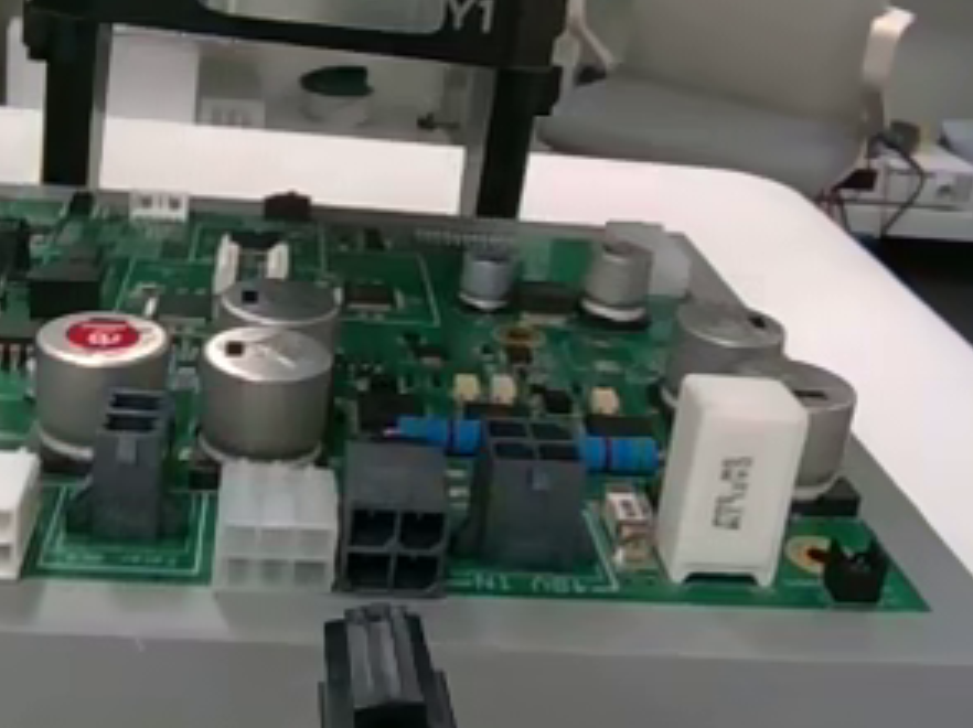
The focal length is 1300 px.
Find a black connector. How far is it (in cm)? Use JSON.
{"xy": [392, 514], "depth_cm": 15.6}
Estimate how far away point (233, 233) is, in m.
0.270
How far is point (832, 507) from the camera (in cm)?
18.5
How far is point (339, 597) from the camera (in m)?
0.154
